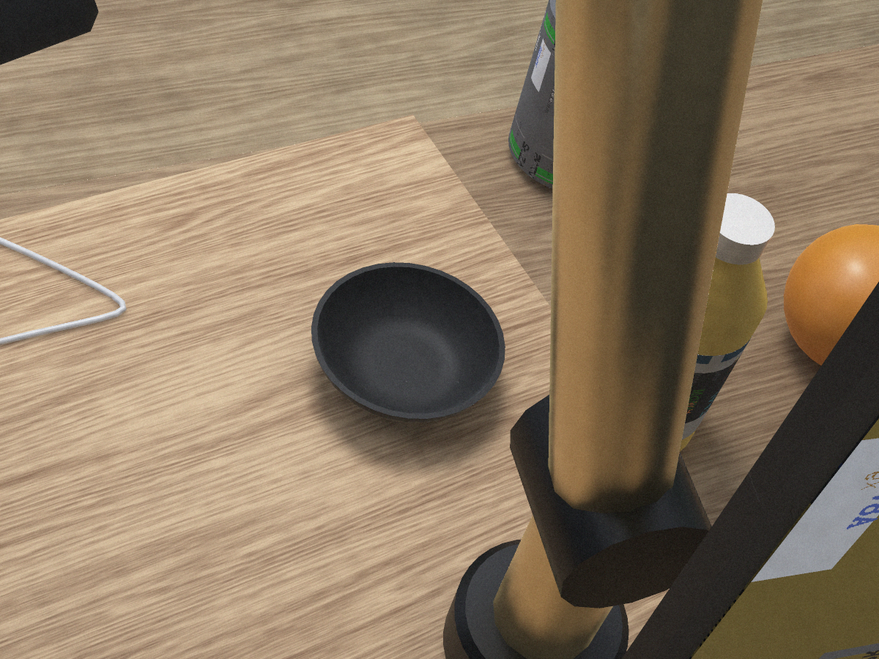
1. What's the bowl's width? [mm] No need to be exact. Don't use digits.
Ninety-seven millimetres.
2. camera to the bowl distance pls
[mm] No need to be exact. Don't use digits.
Six hundred seventy-four millimetres.
